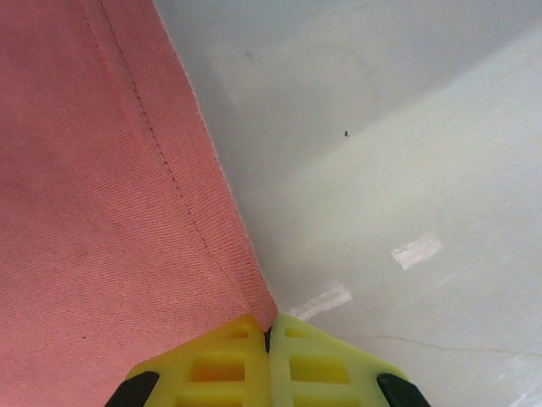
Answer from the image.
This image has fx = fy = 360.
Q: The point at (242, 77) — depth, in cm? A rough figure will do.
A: approx. 11 cm
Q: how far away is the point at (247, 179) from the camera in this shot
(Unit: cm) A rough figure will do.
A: approx. 12 cm
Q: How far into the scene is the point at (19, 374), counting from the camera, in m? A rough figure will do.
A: approx. 0.14 m
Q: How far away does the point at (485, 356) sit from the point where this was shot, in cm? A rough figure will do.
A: approx. 13 cm
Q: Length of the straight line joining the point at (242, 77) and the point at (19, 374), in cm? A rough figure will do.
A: approx. 14 cm
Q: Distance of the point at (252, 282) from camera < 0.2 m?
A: yes
